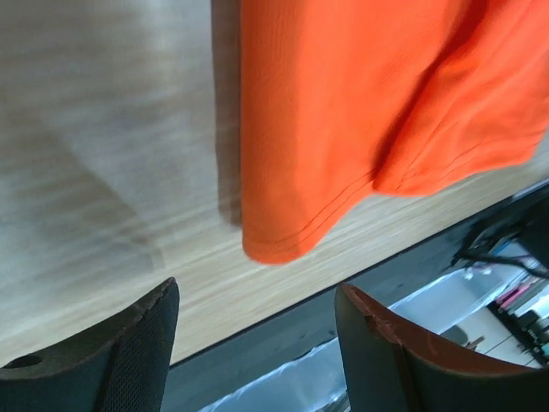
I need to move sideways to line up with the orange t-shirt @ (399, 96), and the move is 5.1 centimetres to the right.
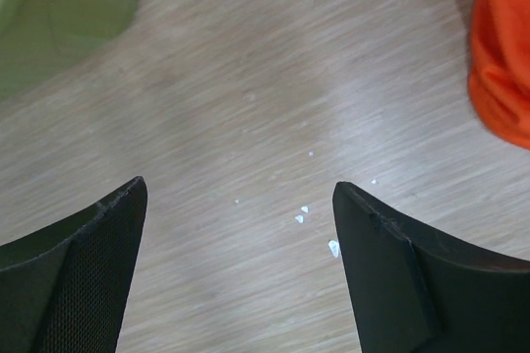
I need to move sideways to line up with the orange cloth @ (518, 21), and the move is 19.3 centimetres to the right.
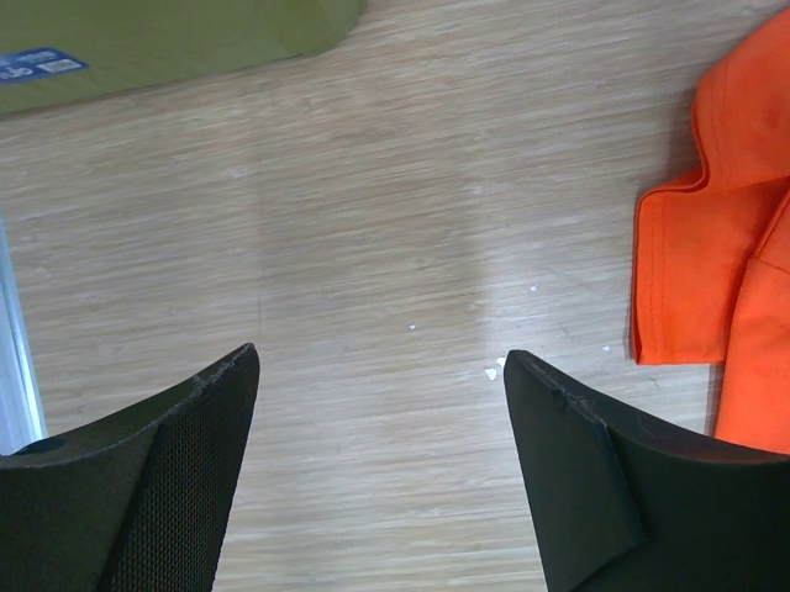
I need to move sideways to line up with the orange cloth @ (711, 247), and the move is 19.7 centimetres to the right.
